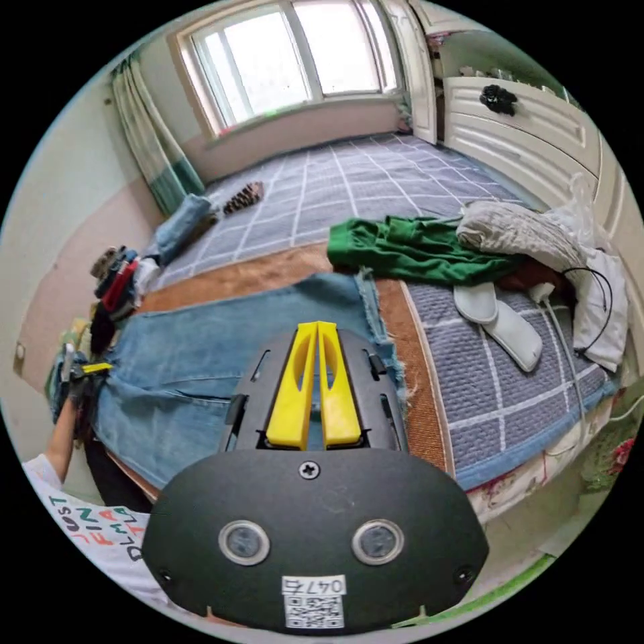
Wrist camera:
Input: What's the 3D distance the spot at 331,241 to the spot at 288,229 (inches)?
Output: 11.1 in
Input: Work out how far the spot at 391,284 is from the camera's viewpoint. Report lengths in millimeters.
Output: 417 mm
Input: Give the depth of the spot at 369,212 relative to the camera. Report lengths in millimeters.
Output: 585 mm
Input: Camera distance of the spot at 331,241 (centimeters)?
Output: 45.6 cm
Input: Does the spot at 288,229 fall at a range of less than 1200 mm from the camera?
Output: yes
